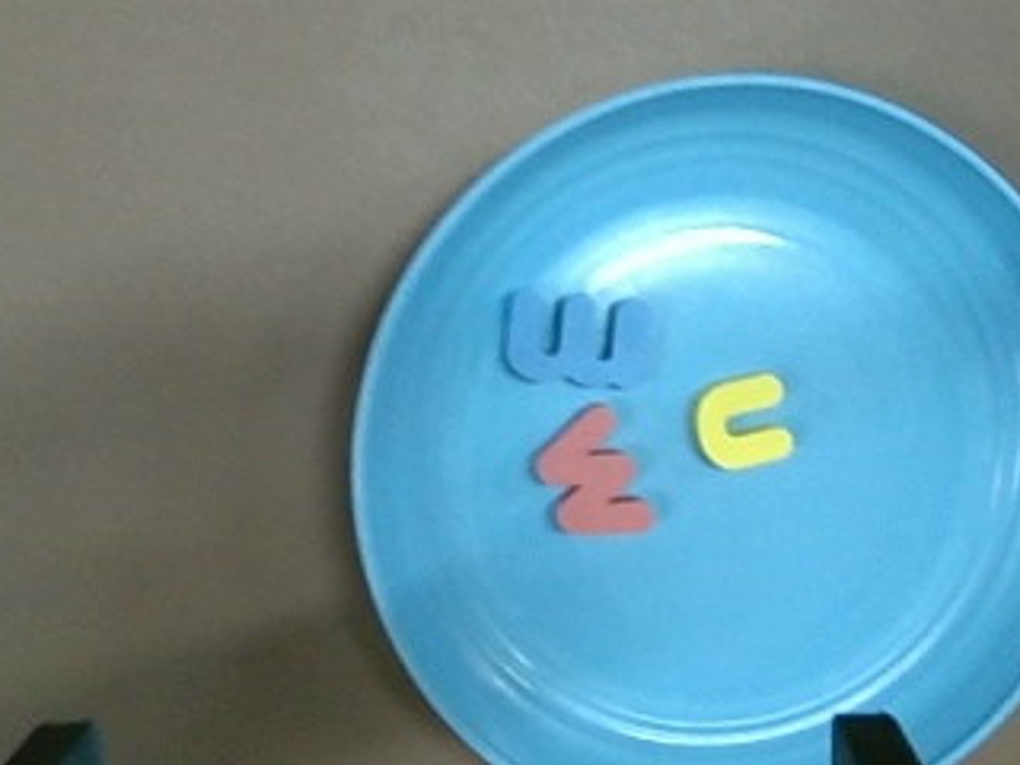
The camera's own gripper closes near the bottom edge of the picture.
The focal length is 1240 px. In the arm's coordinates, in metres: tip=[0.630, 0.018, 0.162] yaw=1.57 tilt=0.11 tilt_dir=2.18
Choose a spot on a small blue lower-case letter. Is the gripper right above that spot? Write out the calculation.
Small blue lower-case letter: pixel (562, 342)
Where the gripper would land: (450, 486)
Gap right in the picture ≈ 0.030 m
Gap up in the picture ≈ 0.036 m
Picture right, in the arm's axes = (cos(yaw), sin(yaw)) = (cos(1.57), sin(1.57)) = (0.001, 1.000)
Picture up, in the arm's axes = (-sin(yaw), cos(yaw)) = (-1.000, 0.001)
Move = gap right × picture right + gap up × picture up = 0.030 × (0.001, 1.000) + 0.036 × (-1.000, 0.001) = (-0.036, 0.030) m
Target = tip + move = (0.630, 0.018) + (-0.036, 0.030) = (0.594, 0.048) m
Distance to move = √((-0.036)² + 0.030²) = 0.047 m
Lined up (within 0.02 m)? 0.047 ≥ 0.02, so no
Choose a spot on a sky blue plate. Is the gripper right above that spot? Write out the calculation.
Sky blue plate: pixel (642, 565)
Where the gripper would land: (450, 486)
Gap right in the picture ≈ 0.051 m
Gap up in the picture ≈ -0.025 m
Picture right, in the arm's axes = (cos(yaw), sin(yaw)) = (cos(1.57), sin(1.57)) = (0.001, 1.000)
Picture up, in the arm's axes = (-sin(yaw), cos(yaw)) = (-1.000, 0.001)
Move = gap right × picture right + gap up × picture up = 0.051 × (0.001, 1.000) + (-0.025) × (-1.000, 0.001) = (0.025, 0.051) m
Target = tip + move = (0.630, 0.018) + (0.025, 0.051) = (0.655, 0.069) m
Distance to move = √(0.025² + 0.051²) = 0.057 m
Lined up (within 0.02 m)? 0.057 ≥ 0.02, so no
